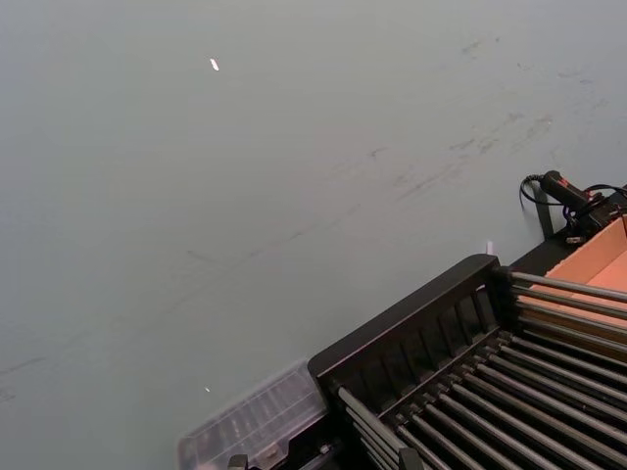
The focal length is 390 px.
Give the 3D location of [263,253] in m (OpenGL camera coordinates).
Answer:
(-0.058, -0.019, -0.421)

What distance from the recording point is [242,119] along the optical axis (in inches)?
14.90

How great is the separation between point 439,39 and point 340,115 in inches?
5.90

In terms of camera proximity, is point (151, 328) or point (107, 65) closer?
point (107, 65)

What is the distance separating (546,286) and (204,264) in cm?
33.6

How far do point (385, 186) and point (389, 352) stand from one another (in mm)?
189

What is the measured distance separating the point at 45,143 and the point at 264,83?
200 millimetres

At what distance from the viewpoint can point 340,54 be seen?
393 millimetres

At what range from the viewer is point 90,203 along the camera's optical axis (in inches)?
14.01

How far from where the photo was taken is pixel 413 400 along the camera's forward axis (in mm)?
392

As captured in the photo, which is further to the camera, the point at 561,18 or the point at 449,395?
the point at 561,18

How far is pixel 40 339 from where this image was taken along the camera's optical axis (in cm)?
36.9

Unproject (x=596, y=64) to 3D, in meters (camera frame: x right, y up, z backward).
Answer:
(0.403, 0.247, -0.555)

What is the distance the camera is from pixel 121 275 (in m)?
0.379

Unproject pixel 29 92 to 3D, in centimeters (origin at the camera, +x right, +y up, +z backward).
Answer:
(-23.8, 11.9, -31.9)

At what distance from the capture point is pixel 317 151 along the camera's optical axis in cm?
41.7

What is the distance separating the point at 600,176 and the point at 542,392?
1.468 feet

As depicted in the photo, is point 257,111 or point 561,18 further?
point 561,18

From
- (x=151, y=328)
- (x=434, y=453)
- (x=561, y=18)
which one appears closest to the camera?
(x=434, y=453)

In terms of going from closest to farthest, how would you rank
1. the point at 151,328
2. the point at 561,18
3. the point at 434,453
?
the point at 434,453, the point at 151,328, the point at 561,18

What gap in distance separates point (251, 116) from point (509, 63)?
1.129 feet

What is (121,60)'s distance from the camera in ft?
1.087

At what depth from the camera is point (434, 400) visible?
38.3 cm
